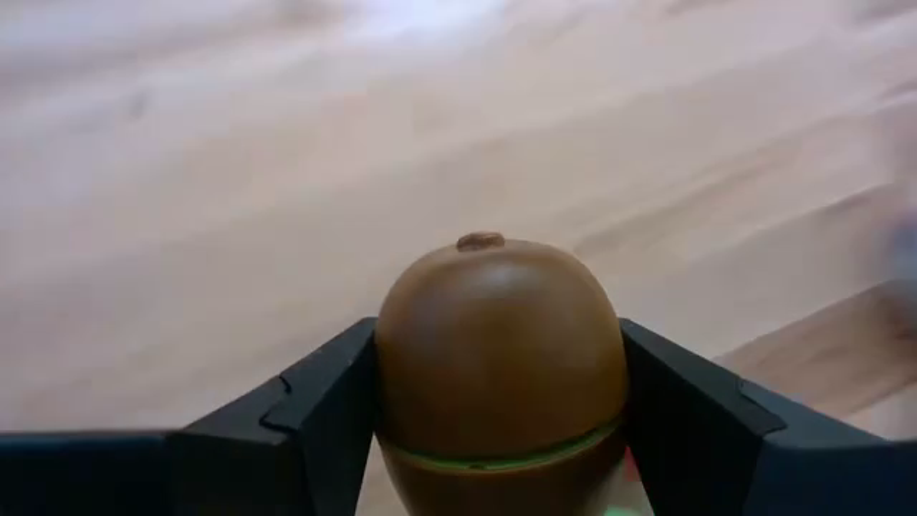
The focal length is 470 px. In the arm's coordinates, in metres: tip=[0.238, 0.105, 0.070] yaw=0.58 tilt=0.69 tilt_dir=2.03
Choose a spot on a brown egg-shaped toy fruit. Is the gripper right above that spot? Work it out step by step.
Brown egg-shaped toy fruit: pixel (499, 364)
Spot straight below the gripper: (504, 342)
Offset right in the image ≈ -0.006 m
Offset up in the image ≈ -0.008 m
Image right, in the arm's axes = (cos(yaw), sin(yaw)) = (cos(0.58), sin(0.58)) = (0.836, 0.548)
Image up, in the arm's axes = (-sin(yaw), cos(yaw)) = (-0.548, 0.836)
Move = offset right · image right + offset up · image up = -0.006 · (0.836, 0.548) + (-0.008) · (-0.548, 0.836) = (-0.001, -0.010) m
New position = tip + move = (0.238, 0.105) + (-0.001, -0.010) = (0.237, 0.095) m
Distance to move = √((-0.001)² + (-0.010)²) = 0.010 m
Lined up (within 0.02 m)? 0.010 < 0.02, so yes
